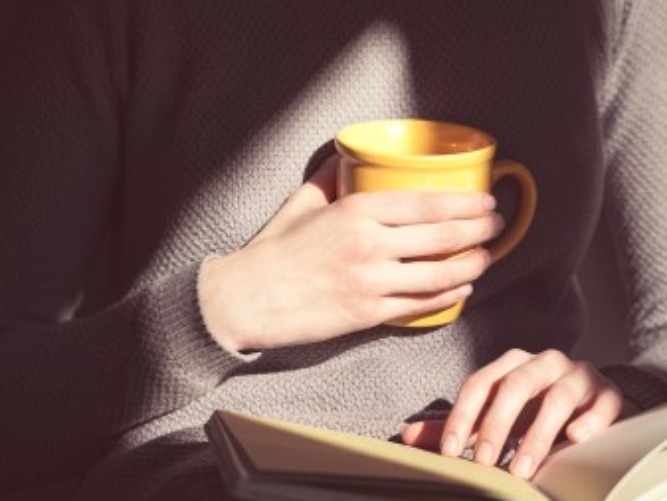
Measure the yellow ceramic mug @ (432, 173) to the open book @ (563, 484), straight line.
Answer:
Straight line: 20.3 cm.
